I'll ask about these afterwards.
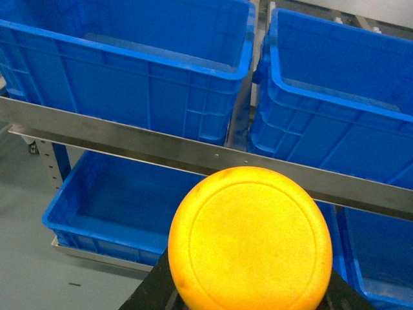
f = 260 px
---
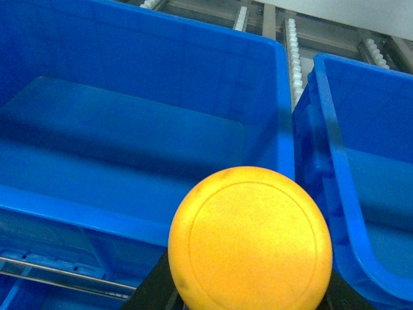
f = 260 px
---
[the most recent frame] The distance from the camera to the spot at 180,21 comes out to 358 mm.
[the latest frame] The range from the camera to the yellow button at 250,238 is 64 mm.
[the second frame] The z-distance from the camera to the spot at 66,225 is 184 mm.
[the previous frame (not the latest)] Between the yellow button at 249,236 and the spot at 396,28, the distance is 1389 mm.
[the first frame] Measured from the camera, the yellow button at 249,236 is 67 mm away.
